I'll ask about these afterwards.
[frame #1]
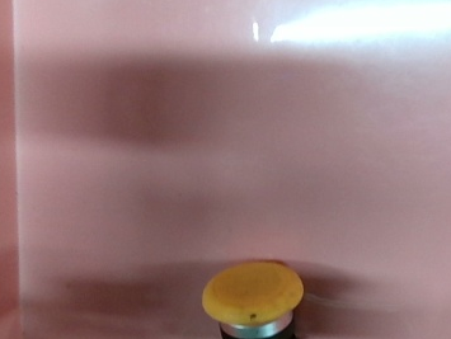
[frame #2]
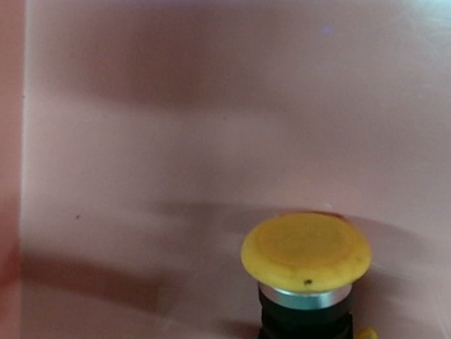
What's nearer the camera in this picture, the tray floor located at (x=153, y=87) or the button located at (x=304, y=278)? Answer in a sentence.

In this photo, of the tray floor located at (x=153, y=87) and the button located at (x=304, y=278), the one closer to the camera is the button.

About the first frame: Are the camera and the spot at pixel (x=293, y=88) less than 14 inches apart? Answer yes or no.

yes

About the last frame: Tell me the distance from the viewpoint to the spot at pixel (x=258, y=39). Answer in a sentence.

The spot at pixel (x=258, y=39) is at a depth of 5.9 inches.

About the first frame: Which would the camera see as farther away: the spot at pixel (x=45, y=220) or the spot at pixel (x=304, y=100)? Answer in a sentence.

Between the spot at pixel (x=45, y=220) and the spot at pixel (x=304, y=100), the one lying at greater depth is the spot at pixel (x=45, y=220).

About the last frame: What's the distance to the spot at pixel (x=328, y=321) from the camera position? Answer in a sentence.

The spot at pixel (x=328, y=321) appears at a camera distance of 5.6 inches.

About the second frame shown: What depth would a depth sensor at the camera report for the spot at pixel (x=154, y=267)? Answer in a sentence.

By my estimate, the spot at pixel (x=154, y=267) is 7.3 inches from the camera.

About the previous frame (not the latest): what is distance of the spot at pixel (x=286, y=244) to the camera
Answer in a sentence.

The image puts the spot at pixel (x=286, y=244) at a depth of 7.9 inches.

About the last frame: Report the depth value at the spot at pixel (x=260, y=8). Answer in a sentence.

The estimated depth of the spot at pixel (x=260, y=8) from the camera is 5.8 inches.

